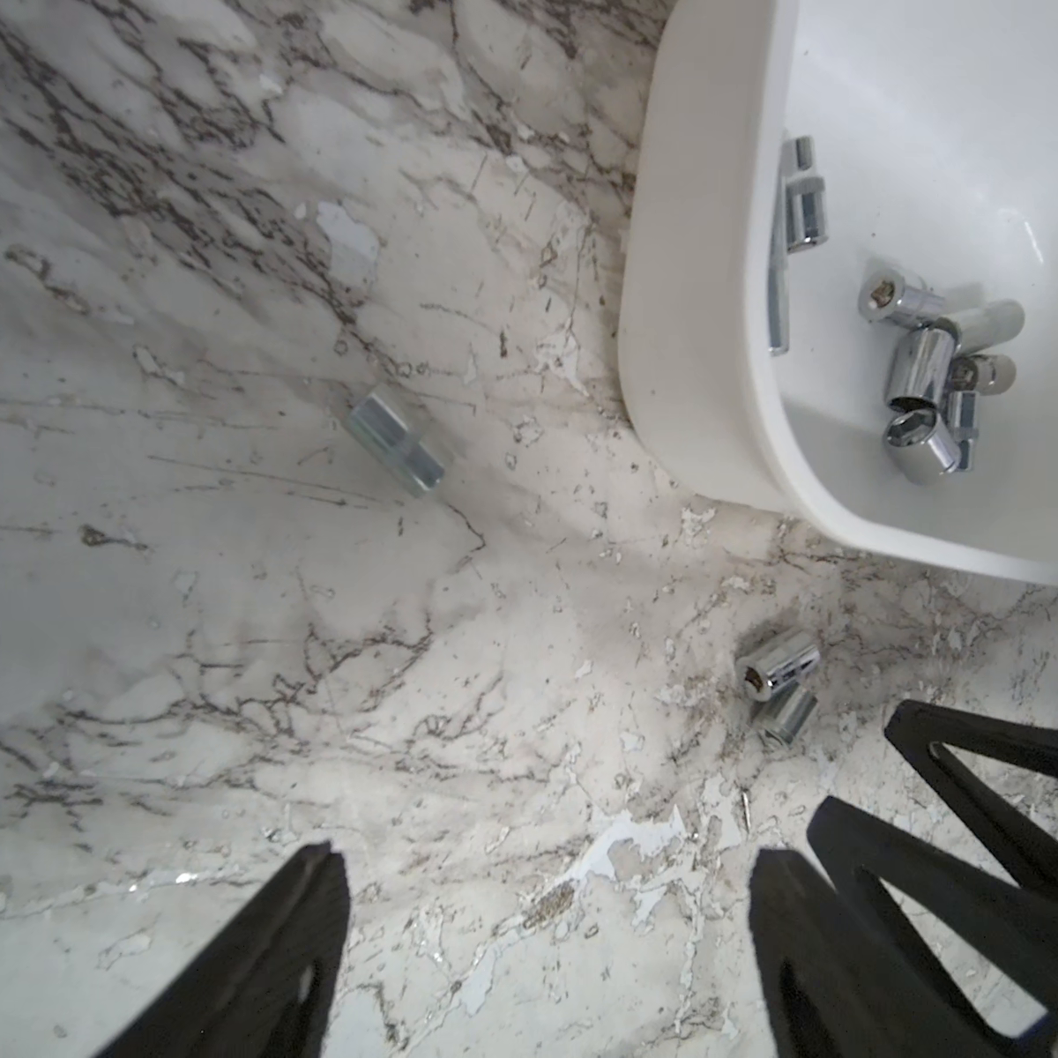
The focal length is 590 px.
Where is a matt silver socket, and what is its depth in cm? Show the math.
Location: (770, 670)
Edge pixels: (741, 687), (815, 643)
Size in pixels = √((815 - 741)² + (687 - 643)²) = 86 px
Real size ≈ 3.0 cm
Depth = focal length · real size / size in pixels = 590 · 3.0 / 86 = 20.6 cm
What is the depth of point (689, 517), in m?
0.194
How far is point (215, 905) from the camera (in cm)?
13.9
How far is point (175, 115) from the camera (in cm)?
12.2
